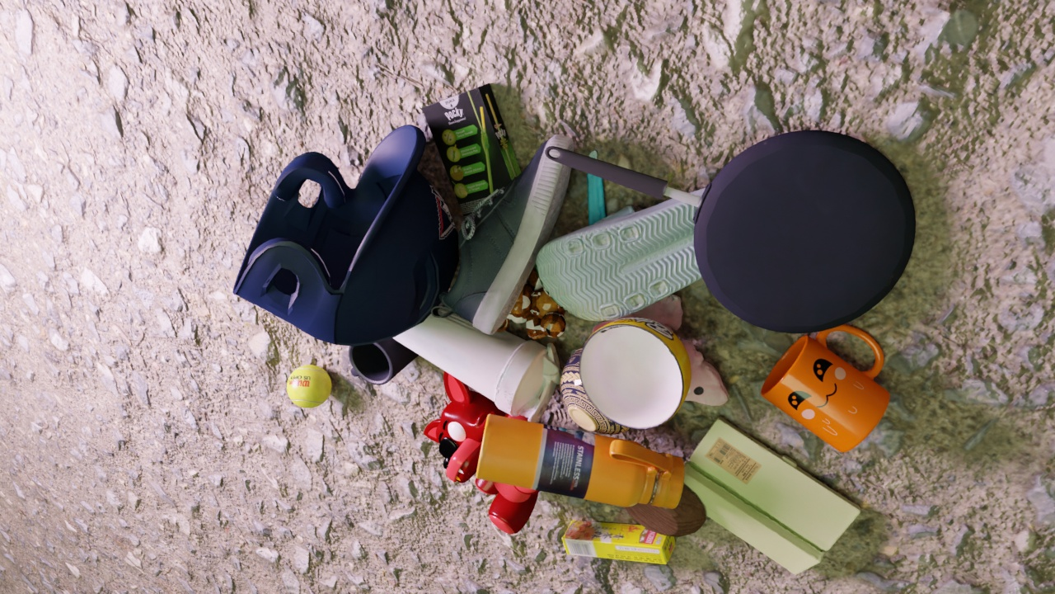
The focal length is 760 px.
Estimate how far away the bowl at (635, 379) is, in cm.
79.9
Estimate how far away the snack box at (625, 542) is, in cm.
101.3
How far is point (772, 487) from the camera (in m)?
0.863
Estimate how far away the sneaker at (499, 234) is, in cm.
81.4
